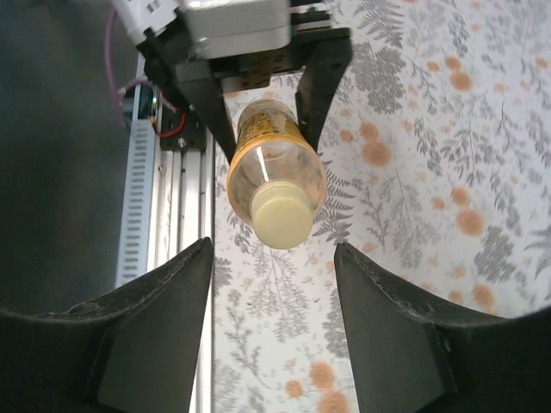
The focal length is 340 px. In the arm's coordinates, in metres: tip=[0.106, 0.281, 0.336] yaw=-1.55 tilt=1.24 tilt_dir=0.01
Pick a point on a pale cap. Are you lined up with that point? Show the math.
Pale cap: pixel (281, 216)
Where the gripper would land, going straight down: (267, 307)
Gap right in the picture ≈ 0.004 m
Gap up in the picture ≈ 0.018 m
Picture right, in the arm's axes = (cos(yaw), sin(yaw)) = (cos(-1.55), sin(-1.55)) = (0.021, -1.000)
Picture up, in the arm's axes = (-sin(yaw), cos(yaw)) = (1.000, 0.021)
Move = gap right · picture right + gap up · picture up = 0.004 · (0.021, -1.000) + 0.018 · (1.000, 0.021) = (0.018, -0.004) m
Target = tip + move = (0.106, 0.281) + (0.018, -0.004) = (0.124, 0.277) m
Distance to move = √(0.018² + (-0.004)²) = 0.018 m
Lined up (within 0.02 m)? 0.018 < 0.02, so yes
